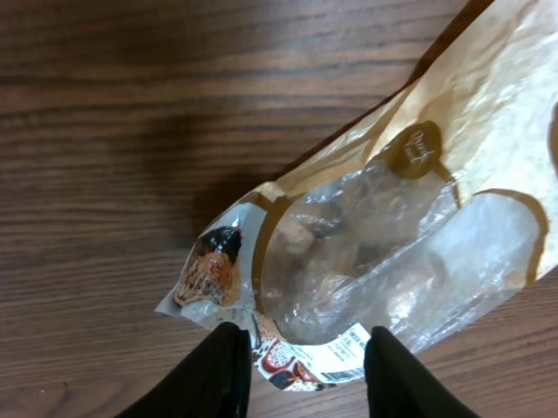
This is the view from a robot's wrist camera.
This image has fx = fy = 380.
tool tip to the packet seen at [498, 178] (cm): 10.2
